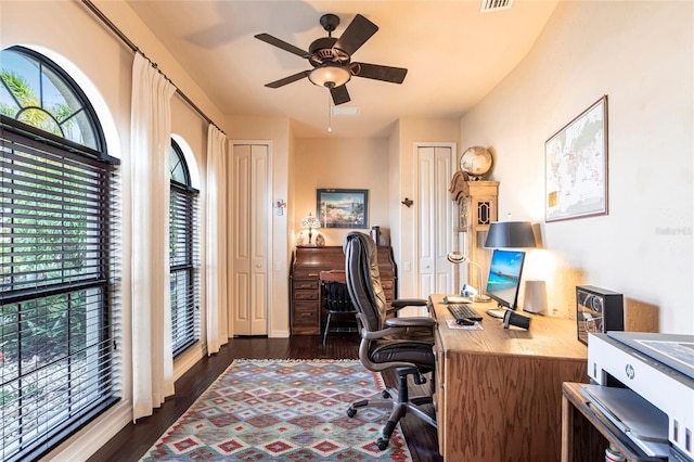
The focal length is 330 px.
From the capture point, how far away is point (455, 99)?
12.4ft

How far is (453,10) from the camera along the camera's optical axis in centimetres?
226

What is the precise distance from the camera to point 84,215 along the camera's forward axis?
1.97 m

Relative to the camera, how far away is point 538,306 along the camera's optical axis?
7.67ft

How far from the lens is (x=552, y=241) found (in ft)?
7.75

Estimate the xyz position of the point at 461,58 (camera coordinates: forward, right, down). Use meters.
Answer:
(2.89, 1.00, -1.51)

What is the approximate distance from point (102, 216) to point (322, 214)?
3280mm

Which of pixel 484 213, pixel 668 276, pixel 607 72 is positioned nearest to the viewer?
pixel 668 276

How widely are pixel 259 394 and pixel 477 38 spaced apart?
333 centimetres

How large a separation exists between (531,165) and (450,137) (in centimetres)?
188

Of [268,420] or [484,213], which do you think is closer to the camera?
[268,420]

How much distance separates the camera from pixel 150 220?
7.72 ft

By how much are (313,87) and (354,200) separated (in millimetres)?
2101

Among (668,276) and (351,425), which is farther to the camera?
(351,425)

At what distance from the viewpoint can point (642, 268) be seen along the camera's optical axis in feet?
4.95

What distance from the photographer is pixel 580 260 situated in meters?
2.01

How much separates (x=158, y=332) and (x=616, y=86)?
128 inches

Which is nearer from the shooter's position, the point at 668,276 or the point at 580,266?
the point at 668,276

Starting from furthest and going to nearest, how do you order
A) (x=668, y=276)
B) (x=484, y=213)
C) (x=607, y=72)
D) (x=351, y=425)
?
1. (x=484, y=213)
2. (x=351, y=425)
3. (x=607, y=72)
4. (x=668, y=276)

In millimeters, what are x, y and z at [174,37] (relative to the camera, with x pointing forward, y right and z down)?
(2584, -1347, -1508)

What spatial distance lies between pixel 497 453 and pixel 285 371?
2.13 m

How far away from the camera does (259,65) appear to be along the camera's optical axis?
2.99 metres

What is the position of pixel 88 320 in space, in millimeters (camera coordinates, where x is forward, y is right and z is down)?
(2039, -1590, 550)
